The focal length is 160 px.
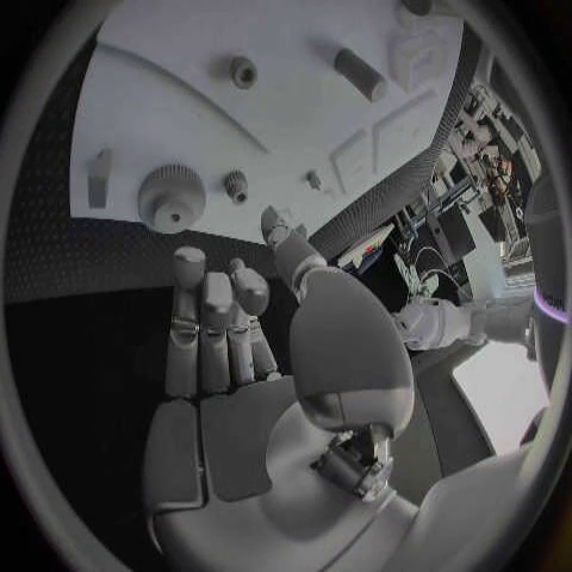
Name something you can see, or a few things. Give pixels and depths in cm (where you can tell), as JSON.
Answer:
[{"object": "toothed gear", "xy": [172, 197], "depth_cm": 10.2}, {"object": "smaller gear", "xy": [237, 184], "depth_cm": 13.1}, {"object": "grey cylinder", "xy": [359, 74]}]

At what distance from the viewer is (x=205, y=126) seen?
8.5 cm

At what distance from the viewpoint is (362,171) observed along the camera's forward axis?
208mm

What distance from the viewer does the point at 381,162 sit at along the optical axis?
0.206 metres

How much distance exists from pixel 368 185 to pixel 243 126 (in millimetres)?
276

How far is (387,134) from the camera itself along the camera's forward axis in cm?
14.6

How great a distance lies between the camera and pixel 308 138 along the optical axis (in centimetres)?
13.2

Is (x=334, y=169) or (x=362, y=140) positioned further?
(x=334, y=169)

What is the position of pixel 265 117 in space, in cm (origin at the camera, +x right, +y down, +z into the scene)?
(-1.2, -9.7, 9.1)

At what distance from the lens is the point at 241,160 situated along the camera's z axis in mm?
126

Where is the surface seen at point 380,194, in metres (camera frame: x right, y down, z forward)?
(0.252, -0.186, 0.338)

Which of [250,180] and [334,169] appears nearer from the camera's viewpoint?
[250,180]

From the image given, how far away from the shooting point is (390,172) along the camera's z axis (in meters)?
0.248

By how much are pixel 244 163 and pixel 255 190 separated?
3.7 centimetres

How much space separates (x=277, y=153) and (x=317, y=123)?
0.046 m

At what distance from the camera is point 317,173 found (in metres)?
0.187

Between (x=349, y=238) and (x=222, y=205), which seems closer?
(x=222, y=205)

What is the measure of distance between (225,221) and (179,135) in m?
0.110
